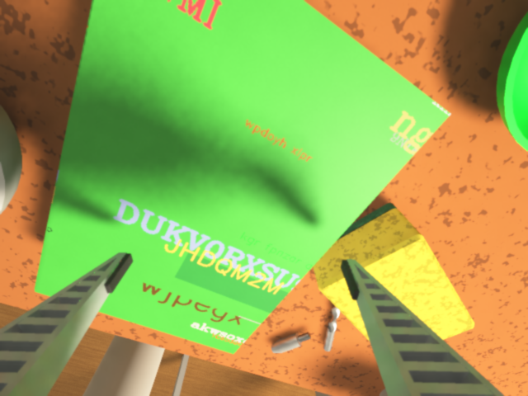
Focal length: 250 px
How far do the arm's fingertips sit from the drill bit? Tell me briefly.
My estimate: 146 mm.
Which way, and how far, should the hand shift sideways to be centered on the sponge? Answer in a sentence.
It comes to 84 mm right.
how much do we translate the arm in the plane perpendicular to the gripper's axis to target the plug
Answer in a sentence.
I'd say 34 mm right and 134 mm down.
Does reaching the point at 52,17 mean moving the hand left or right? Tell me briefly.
Confirmed: left.
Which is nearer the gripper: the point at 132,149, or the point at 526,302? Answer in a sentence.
That would be the point at 132,149.
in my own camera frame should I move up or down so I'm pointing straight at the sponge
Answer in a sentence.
Nudge it down.
